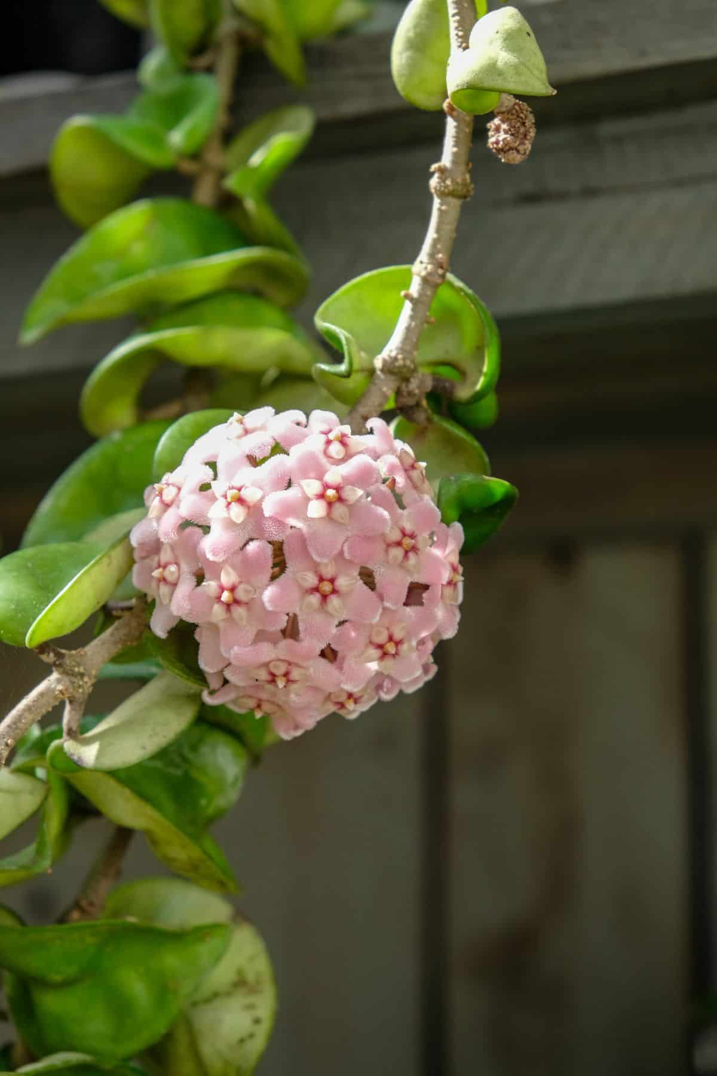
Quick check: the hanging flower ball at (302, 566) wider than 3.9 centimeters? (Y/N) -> Y
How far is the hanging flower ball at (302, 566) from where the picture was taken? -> Close to 34.1 centimeters.
